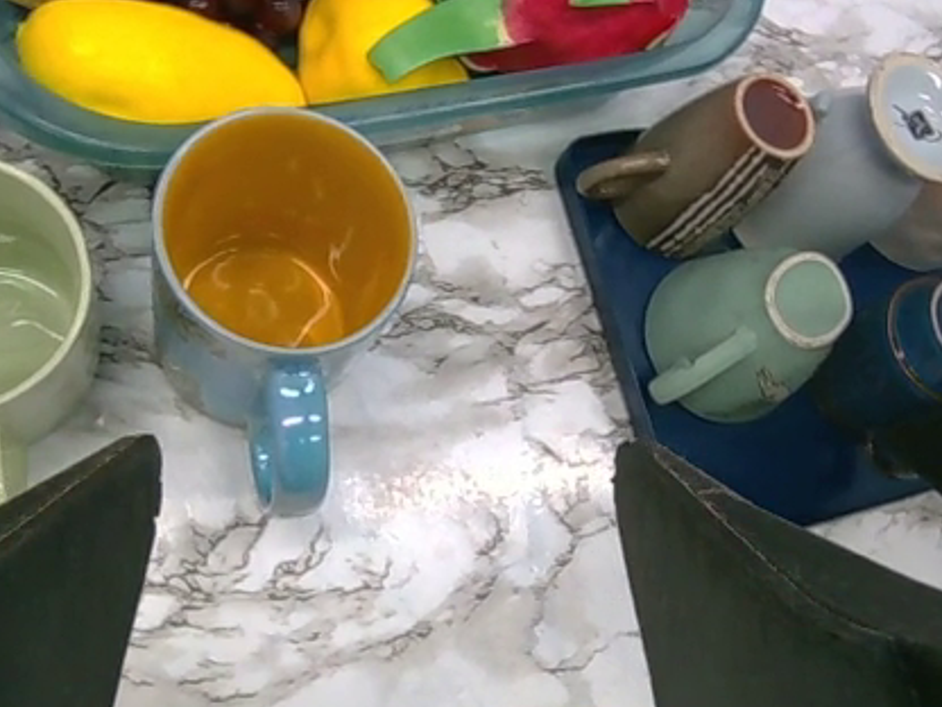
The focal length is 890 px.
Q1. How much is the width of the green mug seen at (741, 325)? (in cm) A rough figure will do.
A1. 8 cm

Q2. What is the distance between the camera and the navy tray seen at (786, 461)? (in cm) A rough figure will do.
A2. 44 cm

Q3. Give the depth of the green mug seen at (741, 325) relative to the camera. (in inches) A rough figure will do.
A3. 15 in

